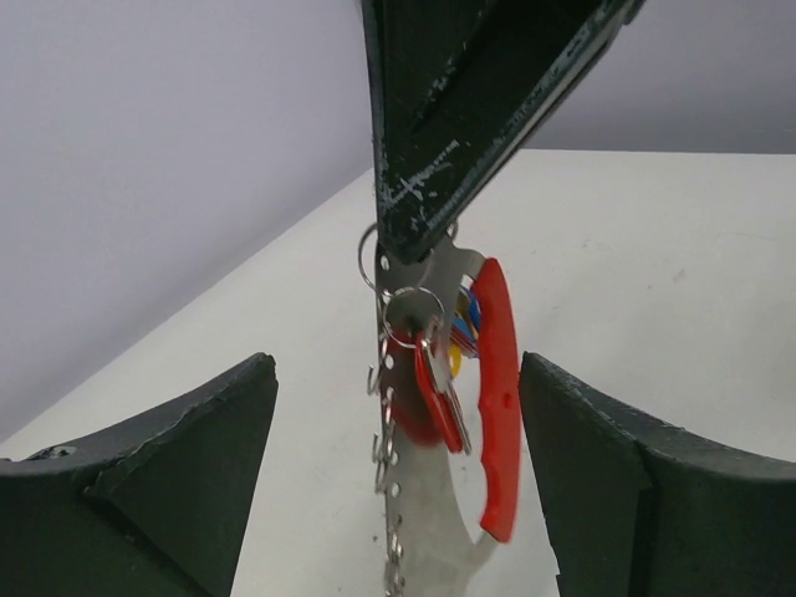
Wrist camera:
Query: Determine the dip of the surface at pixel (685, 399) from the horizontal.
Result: roughly 0 deg
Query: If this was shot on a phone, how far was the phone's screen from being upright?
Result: roughly 35 deg
